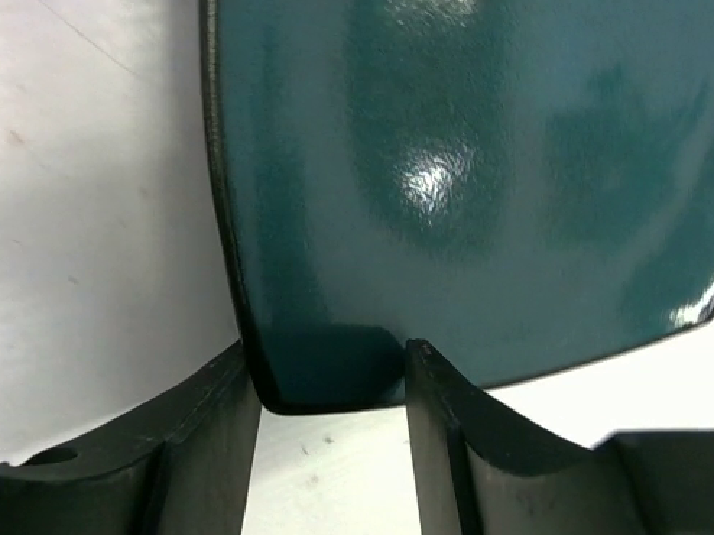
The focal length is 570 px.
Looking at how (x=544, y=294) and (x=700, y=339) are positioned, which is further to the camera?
(x=700, y=339)

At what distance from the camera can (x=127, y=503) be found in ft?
0.208

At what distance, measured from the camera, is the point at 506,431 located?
0.271ft

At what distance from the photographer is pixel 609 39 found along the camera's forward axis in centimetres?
14.7

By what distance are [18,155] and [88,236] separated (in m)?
0.021

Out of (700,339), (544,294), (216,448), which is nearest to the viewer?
(216,448)

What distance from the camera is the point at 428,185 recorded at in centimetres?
14.1

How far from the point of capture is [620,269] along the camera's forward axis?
178 millimetres

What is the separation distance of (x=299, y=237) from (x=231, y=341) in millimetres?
36

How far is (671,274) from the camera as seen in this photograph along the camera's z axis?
188mm

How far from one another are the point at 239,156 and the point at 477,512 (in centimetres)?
8.5

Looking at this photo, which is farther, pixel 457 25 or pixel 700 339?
pixel 700 339

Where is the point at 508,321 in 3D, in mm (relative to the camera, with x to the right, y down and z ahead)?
(45, 16, 167)

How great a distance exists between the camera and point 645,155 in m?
0.166

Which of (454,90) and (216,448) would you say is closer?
(216,448)

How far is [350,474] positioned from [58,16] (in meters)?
0.151

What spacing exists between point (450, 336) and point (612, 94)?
7.9cm

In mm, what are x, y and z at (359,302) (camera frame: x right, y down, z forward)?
(1, 9, 144)

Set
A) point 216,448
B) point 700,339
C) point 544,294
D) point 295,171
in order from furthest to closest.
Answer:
point 700,339
point 544,294
point 295,171
point 216,448

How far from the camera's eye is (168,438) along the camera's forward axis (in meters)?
0.081

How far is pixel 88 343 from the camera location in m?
0.131

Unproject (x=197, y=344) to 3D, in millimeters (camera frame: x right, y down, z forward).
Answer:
(-41, 20, 143)

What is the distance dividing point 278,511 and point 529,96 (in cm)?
14.4
